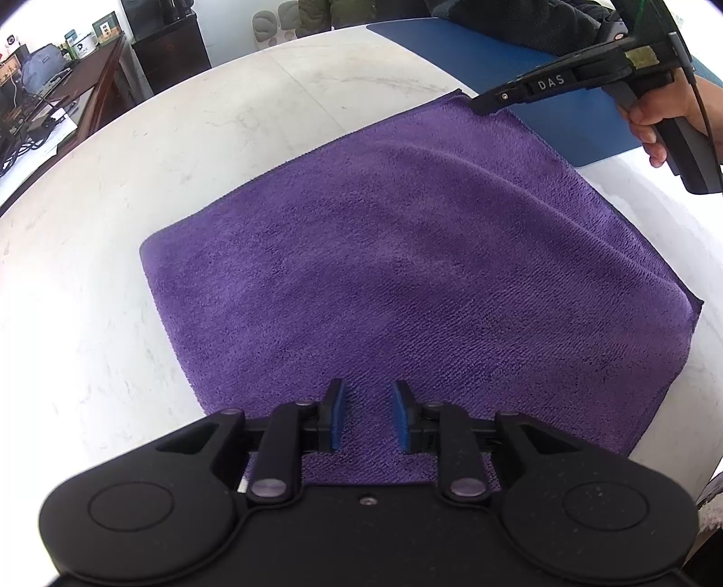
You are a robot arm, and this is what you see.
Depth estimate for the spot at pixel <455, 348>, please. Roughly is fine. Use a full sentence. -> The distance from the camera to the spot at pixel <455, 348> comes out to 7 inches.
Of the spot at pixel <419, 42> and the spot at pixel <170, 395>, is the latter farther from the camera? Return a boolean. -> false
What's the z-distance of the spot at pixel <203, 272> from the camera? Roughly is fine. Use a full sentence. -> The distance between the lens and the spot at pixel <203, 272> is 8 inches.
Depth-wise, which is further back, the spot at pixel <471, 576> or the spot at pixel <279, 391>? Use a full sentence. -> Depth comparison of the spot at pixel <471, 576> and the spot at pixel <279, 391>: the farther is the spot at pixel <279, 391>.
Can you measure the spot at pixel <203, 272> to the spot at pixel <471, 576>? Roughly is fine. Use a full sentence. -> The estimated distance from the spot at pixel <471, 576> to the spot at pixel <203, 272> is 8 inches.
